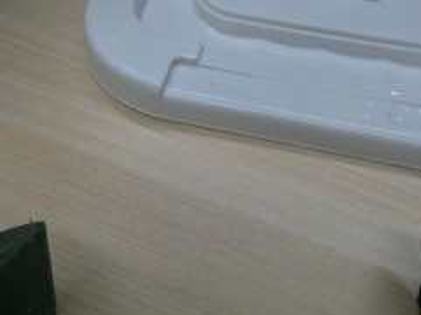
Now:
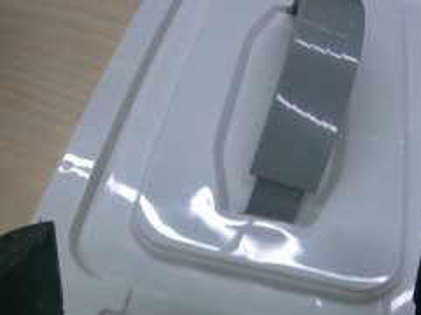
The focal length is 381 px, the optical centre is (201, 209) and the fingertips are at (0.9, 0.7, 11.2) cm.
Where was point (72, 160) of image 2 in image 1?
out of view
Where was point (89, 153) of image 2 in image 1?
out of view
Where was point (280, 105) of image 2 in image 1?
out of view
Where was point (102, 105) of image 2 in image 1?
out of view
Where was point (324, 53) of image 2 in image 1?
out of view
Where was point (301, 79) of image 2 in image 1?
out of view
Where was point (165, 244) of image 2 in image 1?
[229, 11]
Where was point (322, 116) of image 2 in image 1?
out of view
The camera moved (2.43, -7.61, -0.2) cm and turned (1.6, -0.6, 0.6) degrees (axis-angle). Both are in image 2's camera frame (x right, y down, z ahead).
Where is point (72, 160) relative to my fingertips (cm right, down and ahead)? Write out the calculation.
Match in image 1: out of view, so can't triangulate
Depth by eye ≈ 15.1 cm
Right of the camera = (x - centre x) × depth / focal length = (72 - 201) × 15.1 / 381 = -5.1 cm
Down from the camera = (y - centre y) × depth / focal length = (160 - 209) × 15.1 / 381 = -1.9 cm
Offset = (right, down, depth) - fingertips = (-5.1, -1.9, 15.1) - (0.9, 0.7, 11.2) = (-6.0, -2.6, 3.9) cm
If I closed now, would that point be between the fingertips? no
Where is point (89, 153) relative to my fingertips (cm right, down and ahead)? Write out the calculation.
Match in image 1: out of view, so can't triangulate
Depth by eye ≈ 15.3 cm
Right of the camera = (x - centre x) × depth / focal length = (89 - 201) × 15.3 / 381 = -4.5 cm
Down from the camera = (y - centre y) × depth / focal length = (153 - 209) × 15.3 / 381 = -2.2 cm
Offset = (right, down, depth) - fingertips = (-4.5, -2.2, 15.3) - (0.9, 0.7, 11.2) = (-5.4, -2.9, 4.1) cm
If I closed now, would that point be between the fingertips? no
